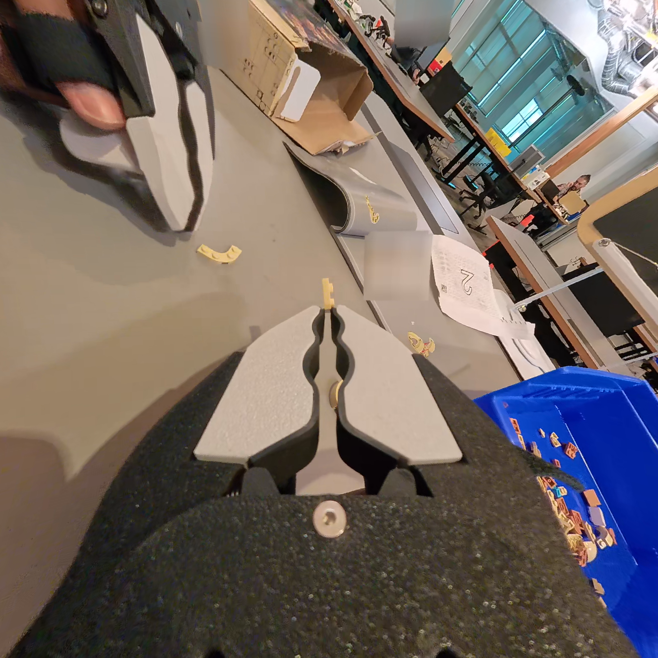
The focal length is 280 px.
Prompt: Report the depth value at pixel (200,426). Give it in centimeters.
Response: Looks like 7.0 centimeters.

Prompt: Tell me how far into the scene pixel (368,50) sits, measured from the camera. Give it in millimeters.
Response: Somewhere near 2127 millimeters.

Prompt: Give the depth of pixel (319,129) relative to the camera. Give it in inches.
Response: The camera is 16.3 inches from pixel (319,129).

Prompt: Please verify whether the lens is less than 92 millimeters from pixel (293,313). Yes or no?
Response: no

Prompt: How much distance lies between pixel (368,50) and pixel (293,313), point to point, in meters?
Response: I get 2.879 meters.

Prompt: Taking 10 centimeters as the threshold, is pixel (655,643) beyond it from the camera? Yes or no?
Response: yes

